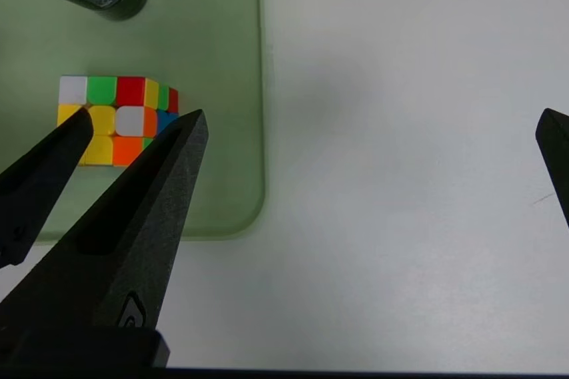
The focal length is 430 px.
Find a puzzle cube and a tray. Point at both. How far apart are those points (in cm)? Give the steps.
Puzzle cube: at (130, 103), depth ≈ 26.5 cm
Tray: at (5, 36), depth ≈ 32.6 cm
Gap in the image plane ≈ 13.7 cm
Depth gap = 32.6 - 26.5 = 6.1 cm
Distance = √(gap in the image plane² + depth gap²) = √(13.7² + 6.1²) = 15.0 cm
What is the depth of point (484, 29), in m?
0.320
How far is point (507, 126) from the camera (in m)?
0.315
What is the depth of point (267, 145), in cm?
31.7
